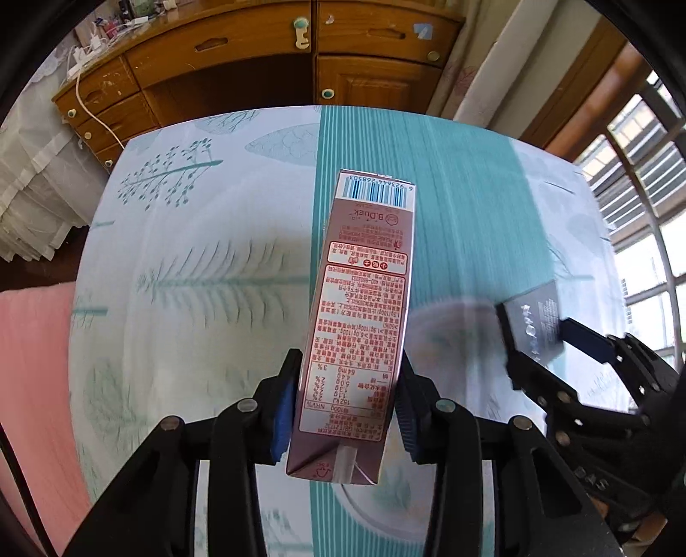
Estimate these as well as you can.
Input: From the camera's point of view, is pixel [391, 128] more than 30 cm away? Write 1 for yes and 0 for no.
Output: 0
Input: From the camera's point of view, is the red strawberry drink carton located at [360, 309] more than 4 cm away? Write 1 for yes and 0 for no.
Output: 1
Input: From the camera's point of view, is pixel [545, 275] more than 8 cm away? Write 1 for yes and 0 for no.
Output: 1
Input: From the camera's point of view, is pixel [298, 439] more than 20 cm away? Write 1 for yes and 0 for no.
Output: 0
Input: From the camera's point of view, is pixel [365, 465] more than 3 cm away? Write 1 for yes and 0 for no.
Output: 1
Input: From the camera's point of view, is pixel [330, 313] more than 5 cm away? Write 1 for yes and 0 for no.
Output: 1
